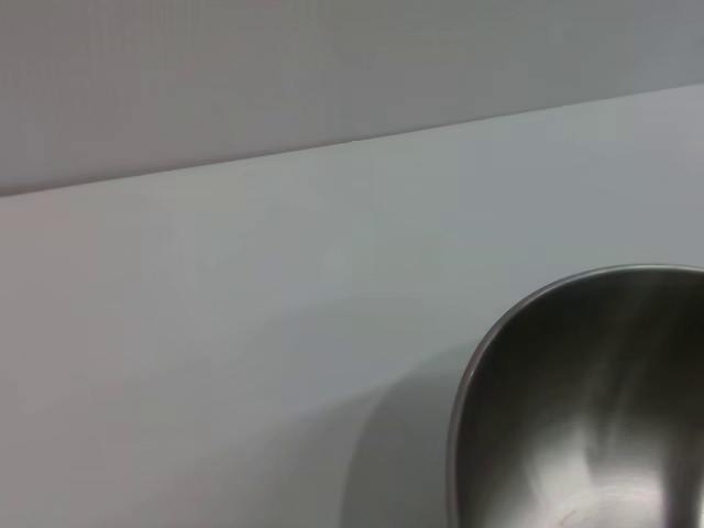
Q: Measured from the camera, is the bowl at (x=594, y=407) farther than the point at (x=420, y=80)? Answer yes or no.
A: no
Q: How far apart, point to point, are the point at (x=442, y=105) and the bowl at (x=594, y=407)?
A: I'd say 25.6 cm.
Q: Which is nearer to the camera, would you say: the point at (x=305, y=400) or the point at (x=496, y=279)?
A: That's the point at (x=305, y=400).
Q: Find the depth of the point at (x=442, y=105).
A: About 46.9 cm from the camera.
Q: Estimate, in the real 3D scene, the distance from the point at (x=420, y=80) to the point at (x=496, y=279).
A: Just about 14.7 cm.
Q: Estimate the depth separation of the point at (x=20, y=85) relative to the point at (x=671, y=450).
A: My estimate is 5.2 cm.
